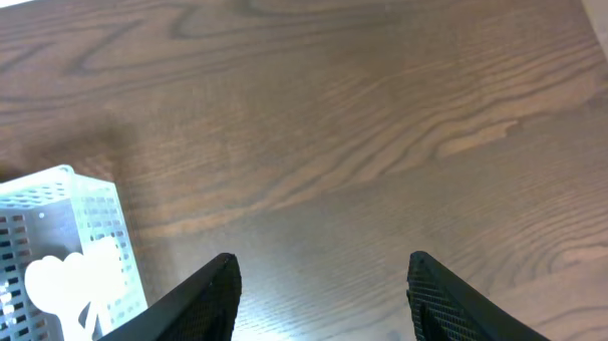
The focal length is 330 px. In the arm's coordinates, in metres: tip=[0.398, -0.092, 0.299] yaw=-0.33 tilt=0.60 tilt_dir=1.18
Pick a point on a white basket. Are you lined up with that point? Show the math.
White basket: pixel (61, 212)
Spot straight below the gripper: (307, 229)
Offset right in the image ≈ -0.296 m
Offset up in the image ≈ 0.018 m
Image right, in the arm's axes = (cos(yaw), sin(yaw)) = (cos(-0.33), sin(-0.33)) = (0.946, -0.324)
Image up, in the arm's axes = (-sin(yaw), cos(yaw)) = (0.324, 0.946)
Move = offset right · image right + offset up · image up = -0.296 · (0.946, -0.324) + 0.018 · (0.324, 0.946) = (-0.274, 0.113) m
Goal = tip + move = (0.398, -0.092) + (-0.274, 0.113) = (0.124, 0.021) m
Distance to move = √((-0.274)² + 0.113²) = 0.296 m
Lined up (within 0.02 m)? 0.296 ≥ 0.02, so no
